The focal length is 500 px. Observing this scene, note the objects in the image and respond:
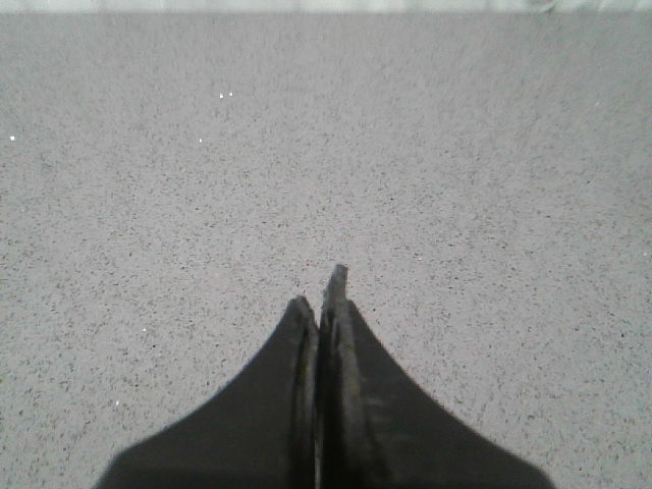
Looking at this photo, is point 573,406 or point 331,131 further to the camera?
point 331,131

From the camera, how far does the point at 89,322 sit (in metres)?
0.387

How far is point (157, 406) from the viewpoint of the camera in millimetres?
344

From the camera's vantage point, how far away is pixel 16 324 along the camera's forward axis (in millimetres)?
386

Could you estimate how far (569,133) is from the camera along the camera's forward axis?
0.525 m

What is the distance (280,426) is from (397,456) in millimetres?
16

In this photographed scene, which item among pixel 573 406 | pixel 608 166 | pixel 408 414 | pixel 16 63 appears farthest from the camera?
pixel 16 63

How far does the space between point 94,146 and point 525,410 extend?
0.463m

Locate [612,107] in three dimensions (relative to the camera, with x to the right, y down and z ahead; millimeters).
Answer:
(314, -126, 554)

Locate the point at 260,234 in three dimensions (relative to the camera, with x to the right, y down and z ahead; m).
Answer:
(-0.059, 0.011, 0.441)

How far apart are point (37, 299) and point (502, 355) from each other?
36.2 cm

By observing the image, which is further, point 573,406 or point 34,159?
point 34,159

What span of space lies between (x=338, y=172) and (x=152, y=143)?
0.198 m

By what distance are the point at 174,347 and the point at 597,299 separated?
328 mm

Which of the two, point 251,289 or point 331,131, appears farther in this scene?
point 331,131

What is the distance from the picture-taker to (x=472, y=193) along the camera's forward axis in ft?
1.547

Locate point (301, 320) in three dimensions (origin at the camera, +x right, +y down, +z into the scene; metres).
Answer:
(-0.006, 0.021, 0.109)

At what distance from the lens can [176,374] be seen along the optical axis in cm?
35.9

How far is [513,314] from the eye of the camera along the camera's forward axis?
1.272ft

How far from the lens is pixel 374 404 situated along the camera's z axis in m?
0.075

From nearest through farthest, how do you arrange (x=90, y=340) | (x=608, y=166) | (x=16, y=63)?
(x=90, y=340) < (x=608, y=166) < (x=16, y=63)

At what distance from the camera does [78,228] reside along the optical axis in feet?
1.471

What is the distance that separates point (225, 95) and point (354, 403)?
1.773 ft
